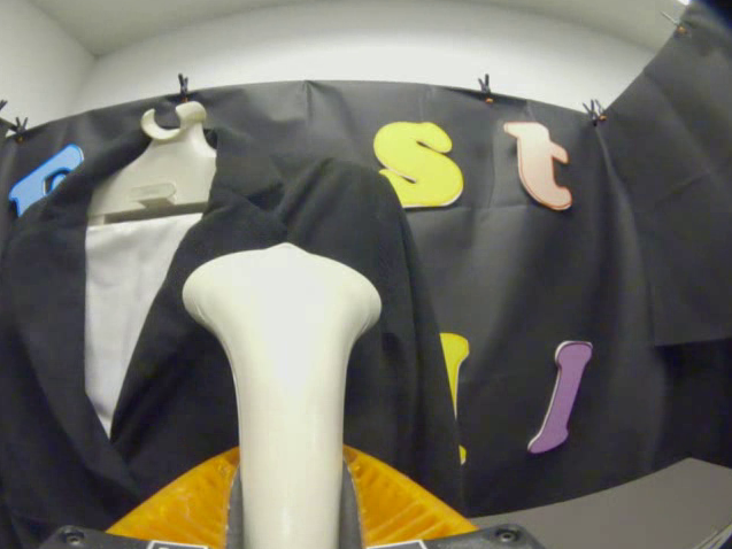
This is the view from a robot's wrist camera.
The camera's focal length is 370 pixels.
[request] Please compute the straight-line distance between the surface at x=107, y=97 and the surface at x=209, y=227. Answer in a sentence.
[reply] The real-world distance between the surface at x=107, y=97 and the surface at x=209, y=227 is approximately 1.792 meters.
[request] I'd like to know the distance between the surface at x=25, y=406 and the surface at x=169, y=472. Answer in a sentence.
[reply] The distance separating the surface at x=25, y=406 and the surface at x=169, y=472 is roughly 0.138 meters.
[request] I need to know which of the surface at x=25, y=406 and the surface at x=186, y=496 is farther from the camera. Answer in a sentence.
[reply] Of the pair the surface at x=25, y=406 and the surface at x=186, y=496, the one farther out is the surface at x=25, y=406.
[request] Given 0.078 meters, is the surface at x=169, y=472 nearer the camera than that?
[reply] No.
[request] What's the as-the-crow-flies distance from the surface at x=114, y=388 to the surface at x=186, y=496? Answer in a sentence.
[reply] Taking depth into account, the surface at x=114, y=388 and the surface at x=186, y=496 are 0.162 meters apart.
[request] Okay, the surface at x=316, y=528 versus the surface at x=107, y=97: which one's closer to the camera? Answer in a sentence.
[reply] Comparing how far the surface at x=316, y=528 and the surface at x=107, y=97 are from the camera, the nearer is the surface at x=316, y=528.
